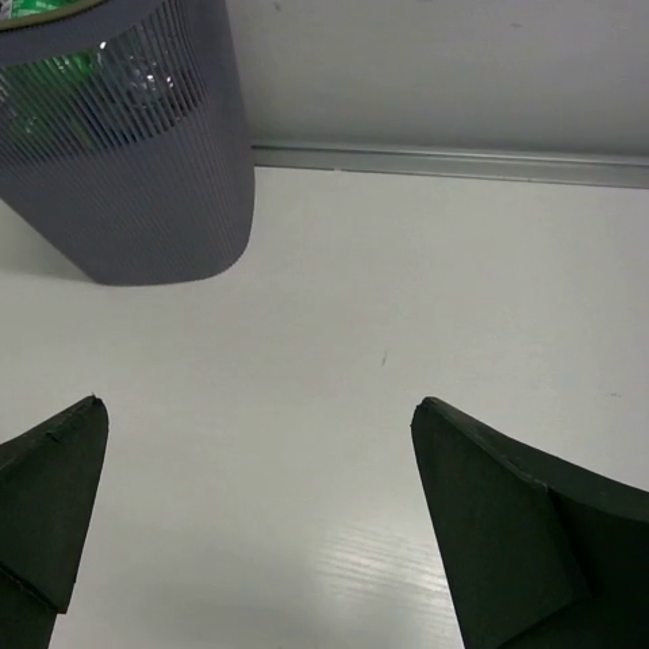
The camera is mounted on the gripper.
How far is the bin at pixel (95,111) from the end of the gripper fingers? about 27.3 cm
